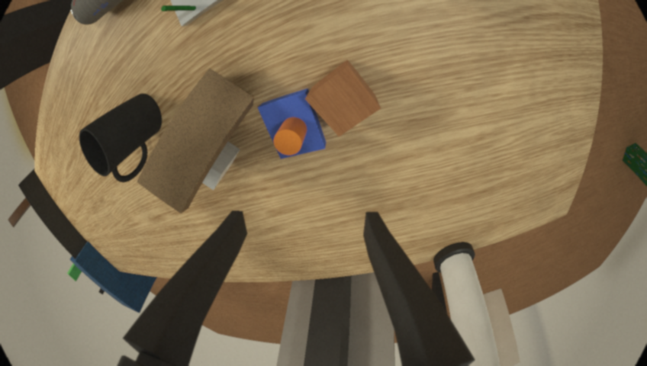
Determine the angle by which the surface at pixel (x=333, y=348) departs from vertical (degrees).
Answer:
0
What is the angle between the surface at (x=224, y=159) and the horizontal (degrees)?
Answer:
90
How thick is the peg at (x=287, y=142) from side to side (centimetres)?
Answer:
2.9
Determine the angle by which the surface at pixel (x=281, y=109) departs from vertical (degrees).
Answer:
90
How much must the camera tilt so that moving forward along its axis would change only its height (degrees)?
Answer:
38
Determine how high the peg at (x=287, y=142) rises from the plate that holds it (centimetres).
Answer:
3.4
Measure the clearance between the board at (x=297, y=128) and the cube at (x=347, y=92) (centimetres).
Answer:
0.5
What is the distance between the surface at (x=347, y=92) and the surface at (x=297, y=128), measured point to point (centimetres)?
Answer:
6.3
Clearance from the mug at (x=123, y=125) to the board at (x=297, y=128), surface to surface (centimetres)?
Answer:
16.8
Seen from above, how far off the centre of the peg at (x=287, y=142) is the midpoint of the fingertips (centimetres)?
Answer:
3.9
